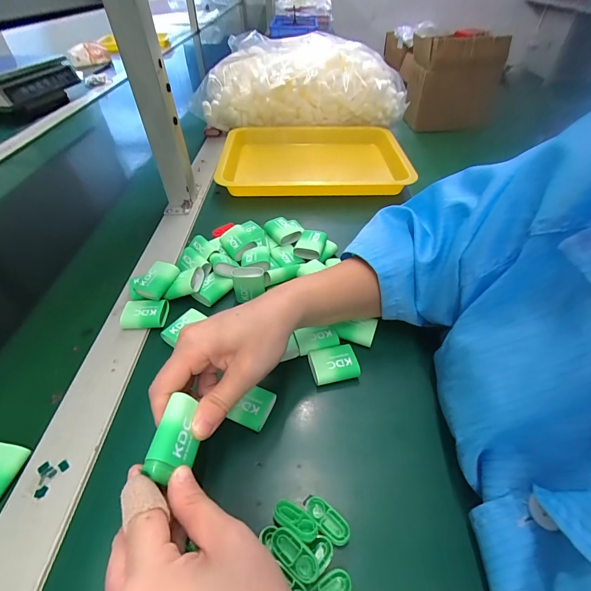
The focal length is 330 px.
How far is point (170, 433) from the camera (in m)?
0.200
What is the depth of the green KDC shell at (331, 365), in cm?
31.3
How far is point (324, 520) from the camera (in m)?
0.225
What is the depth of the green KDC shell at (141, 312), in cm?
35.5
